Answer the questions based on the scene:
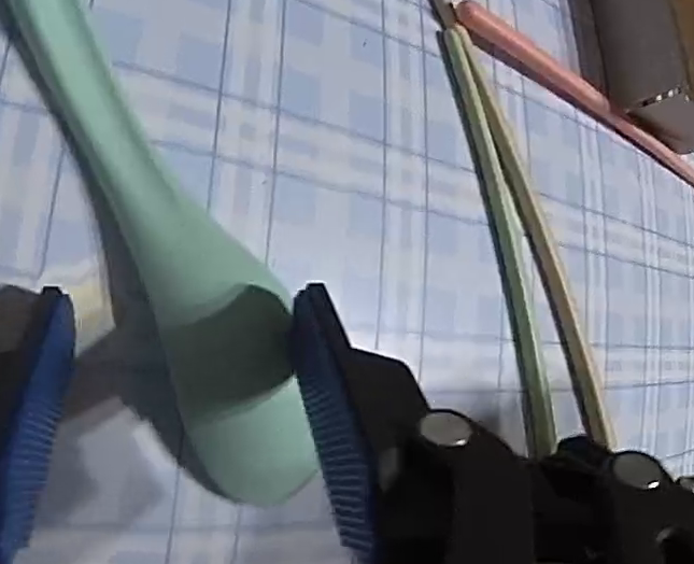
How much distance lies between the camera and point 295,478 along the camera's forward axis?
147 millimetres

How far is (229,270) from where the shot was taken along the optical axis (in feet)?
0.430

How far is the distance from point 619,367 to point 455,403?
0.099m

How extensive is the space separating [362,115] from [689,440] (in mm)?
243

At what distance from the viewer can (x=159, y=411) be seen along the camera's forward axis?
135 mm

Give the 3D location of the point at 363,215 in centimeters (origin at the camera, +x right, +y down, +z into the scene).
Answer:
(0.4, -1.7, 17.4)

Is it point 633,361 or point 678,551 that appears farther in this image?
point 633,361

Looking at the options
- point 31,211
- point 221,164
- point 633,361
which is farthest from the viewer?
point 633,361

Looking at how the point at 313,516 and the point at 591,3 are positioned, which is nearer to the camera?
the point at 313,516

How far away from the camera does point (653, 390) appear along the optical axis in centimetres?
27.0

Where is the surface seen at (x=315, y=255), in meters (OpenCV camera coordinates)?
(-0.008, -0.006, 0.163)

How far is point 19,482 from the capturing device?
0.243 ft

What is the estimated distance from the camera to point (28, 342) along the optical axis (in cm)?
9.3

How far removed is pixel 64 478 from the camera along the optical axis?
12.1cm

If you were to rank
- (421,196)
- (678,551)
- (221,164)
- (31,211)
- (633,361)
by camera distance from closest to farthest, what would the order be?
(678,551), (31,211), (221,164), (421,196), (633,361)

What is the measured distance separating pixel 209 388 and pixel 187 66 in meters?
0.074

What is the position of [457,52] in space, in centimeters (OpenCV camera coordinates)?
(3.8, -7.1, 20.2)

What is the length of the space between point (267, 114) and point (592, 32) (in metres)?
0.187

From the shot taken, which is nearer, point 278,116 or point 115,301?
point 115,301

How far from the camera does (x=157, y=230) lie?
0.419 ft

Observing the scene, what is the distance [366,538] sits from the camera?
78 millimetres

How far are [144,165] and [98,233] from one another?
0.056 feet

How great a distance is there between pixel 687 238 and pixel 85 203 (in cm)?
28.9
